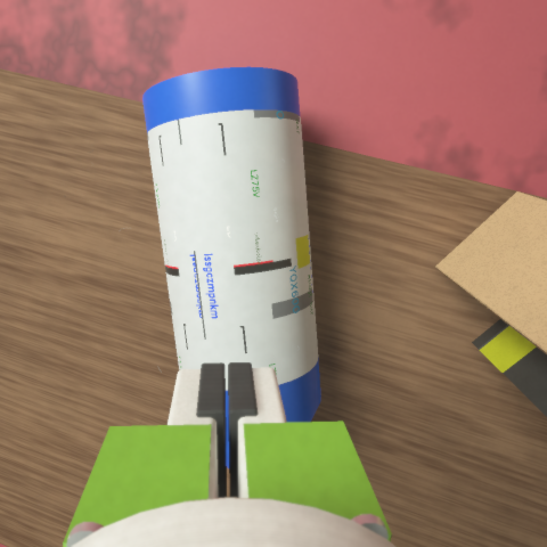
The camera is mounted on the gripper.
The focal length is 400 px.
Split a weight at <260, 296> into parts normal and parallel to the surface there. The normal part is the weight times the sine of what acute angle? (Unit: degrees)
About 64 degrees
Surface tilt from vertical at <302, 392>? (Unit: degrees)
About 37 degrees
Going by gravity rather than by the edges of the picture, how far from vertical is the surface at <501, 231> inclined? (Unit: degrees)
About 19 degrees
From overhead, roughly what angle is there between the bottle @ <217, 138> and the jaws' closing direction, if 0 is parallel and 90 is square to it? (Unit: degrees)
About 84 degrees
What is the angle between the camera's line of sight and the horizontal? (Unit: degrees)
About 77 degrees
